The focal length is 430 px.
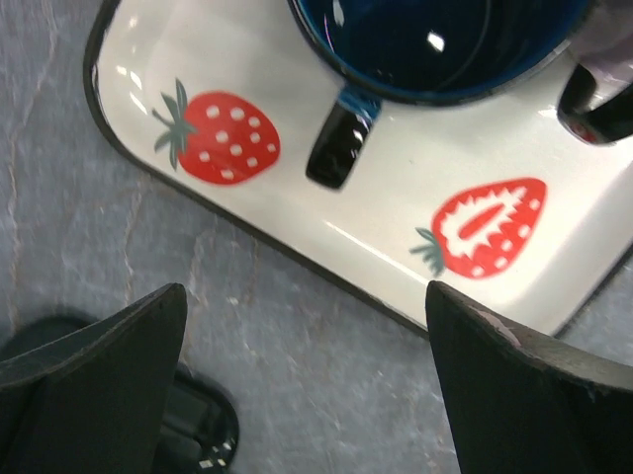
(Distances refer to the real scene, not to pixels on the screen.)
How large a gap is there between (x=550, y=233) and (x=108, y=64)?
22.8cm

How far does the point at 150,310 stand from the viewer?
0.12 m

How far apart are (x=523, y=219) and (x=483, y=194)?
0.02m

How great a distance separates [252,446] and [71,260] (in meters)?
0.15

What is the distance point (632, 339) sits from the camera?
22.6cm

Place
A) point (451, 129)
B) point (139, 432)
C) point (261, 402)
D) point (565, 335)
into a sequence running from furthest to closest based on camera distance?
1. point (261, 402)
2. point (565, 335)
3. point (451, 129)
4. point (139, 432)

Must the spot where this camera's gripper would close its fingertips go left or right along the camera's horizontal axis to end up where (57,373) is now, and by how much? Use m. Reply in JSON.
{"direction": "left", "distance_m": 0.041}

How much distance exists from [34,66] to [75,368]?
7.88 inches

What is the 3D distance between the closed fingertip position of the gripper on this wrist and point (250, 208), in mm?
76

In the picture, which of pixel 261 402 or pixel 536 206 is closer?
pixel 536 206

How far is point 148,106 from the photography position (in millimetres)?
206

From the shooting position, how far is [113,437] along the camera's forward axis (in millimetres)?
92

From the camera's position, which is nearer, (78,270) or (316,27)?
(316,27)

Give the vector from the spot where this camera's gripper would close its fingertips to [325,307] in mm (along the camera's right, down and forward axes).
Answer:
(9, 19, 84)

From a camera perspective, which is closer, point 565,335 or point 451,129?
point 451,129

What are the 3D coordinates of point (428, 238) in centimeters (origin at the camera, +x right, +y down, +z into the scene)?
(5.6, 0.1, 21.6)

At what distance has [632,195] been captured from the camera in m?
0.21

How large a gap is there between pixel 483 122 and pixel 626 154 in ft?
0.23

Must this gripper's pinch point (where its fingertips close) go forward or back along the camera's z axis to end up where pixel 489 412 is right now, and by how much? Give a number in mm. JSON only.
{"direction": "back", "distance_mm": 51}

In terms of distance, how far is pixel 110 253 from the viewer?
0.765 ft

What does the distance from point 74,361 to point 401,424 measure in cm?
21.0

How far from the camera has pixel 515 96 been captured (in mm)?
200

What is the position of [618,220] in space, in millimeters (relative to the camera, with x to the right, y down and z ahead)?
(148, -8, 211)

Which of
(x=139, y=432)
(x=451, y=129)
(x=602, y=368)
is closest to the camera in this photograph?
(x=602, y=368)

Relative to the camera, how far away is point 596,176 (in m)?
0.20

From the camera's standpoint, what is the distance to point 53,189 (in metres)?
0.23

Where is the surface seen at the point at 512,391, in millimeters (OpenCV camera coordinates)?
(40, 31, 86)
